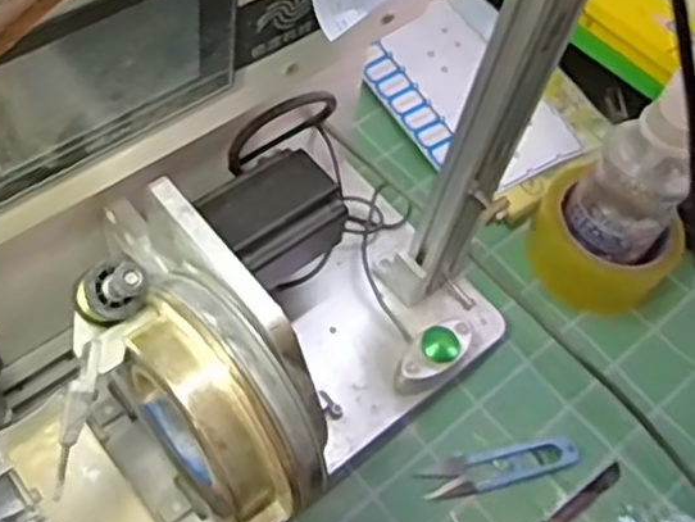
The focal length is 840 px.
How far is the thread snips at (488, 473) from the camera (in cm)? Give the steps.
Opposite edges: (421, 479), (575, 446)
Actual span ≈ 9.9 cm
Apparent span = √((575 - 421)² + (479 - 446)²) = 157 px
Distance = focal length × actual span / apparent span = 840 × 9.9 / 157 = 53.0 cm
